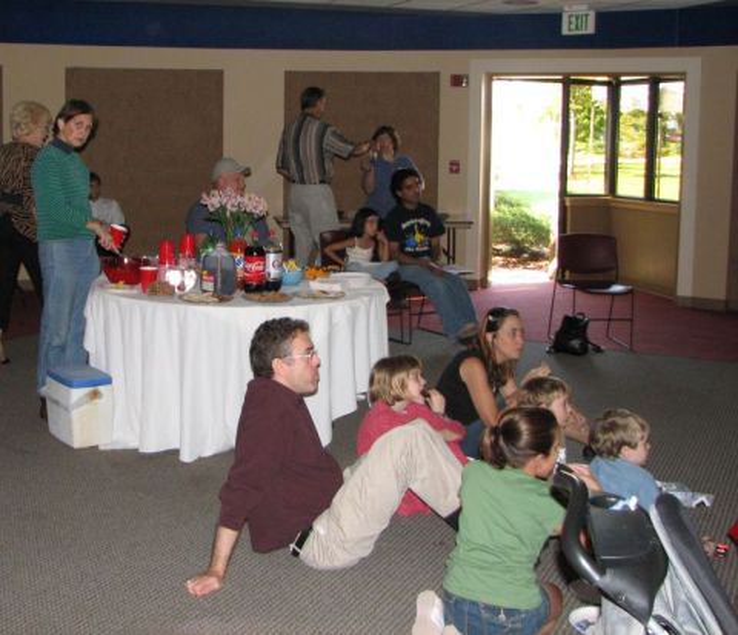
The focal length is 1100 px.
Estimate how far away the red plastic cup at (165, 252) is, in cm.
536.7
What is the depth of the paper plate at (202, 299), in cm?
493.4
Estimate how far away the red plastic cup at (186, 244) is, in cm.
557.4
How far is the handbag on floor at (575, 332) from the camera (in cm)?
754.3
